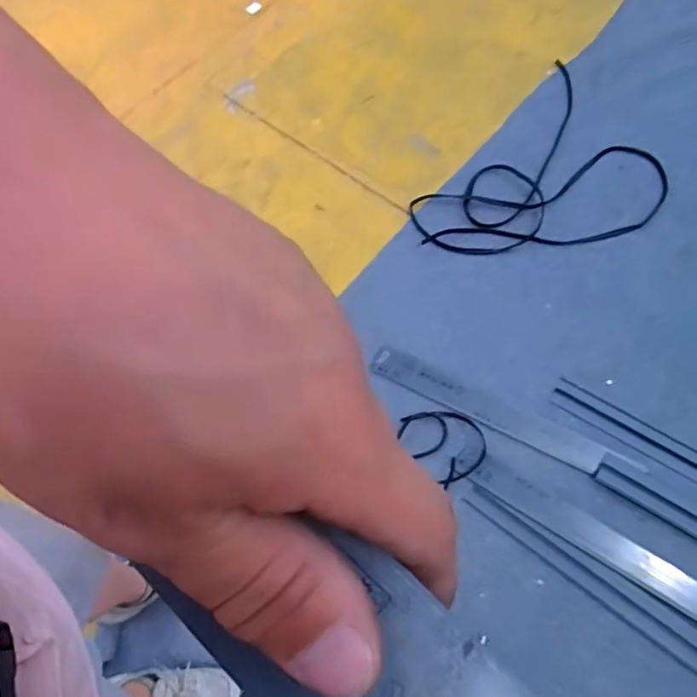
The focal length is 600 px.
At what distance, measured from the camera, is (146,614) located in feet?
4.102

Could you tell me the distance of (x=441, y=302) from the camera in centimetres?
152.3

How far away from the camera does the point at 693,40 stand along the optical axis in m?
1.936

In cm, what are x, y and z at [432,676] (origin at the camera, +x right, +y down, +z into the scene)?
(1.9, 7.3, 13.3)

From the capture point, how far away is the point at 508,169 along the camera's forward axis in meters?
1.675

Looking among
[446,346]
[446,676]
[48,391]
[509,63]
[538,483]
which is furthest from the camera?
[509,63]

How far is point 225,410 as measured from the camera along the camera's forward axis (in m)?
0.106

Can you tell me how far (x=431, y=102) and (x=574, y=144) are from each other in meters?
0.436

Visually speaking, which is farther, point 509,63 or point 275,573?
point 509,63

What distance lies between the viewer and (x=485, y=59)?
74.33 inches

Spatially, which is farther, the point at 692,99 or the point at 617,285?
the point at 692,99

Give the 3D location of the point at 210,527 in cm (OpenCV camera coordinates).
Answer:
(-2.6, 3.4, 11.4)

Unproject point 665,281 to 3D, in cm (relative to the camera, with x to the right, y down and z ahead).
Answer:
(81.5, -17.2, 154.0)

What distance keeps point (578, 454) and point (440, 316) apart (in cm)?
45.7

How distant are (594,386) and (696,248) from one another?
50.0 centimetres

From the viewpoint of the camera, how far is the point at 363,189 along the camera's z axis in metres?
1.637

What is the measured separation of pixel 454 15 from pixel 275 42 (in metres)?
0.595

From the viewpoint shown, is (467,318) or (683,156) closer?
(467,318)

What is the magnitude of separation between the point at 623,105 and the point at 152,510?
2036 mm

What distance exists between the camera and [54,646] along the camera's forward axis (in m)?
0.375

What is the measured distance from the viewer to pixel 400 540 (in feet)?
0.443

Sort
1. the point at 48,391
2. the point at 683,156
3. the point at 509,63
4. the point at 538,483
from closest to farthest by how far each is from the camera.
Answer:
the point at 48,391 → the point at 538,483 → the point at 683,156 → the point at 509,63

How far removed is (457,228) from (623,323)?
0.485 metres
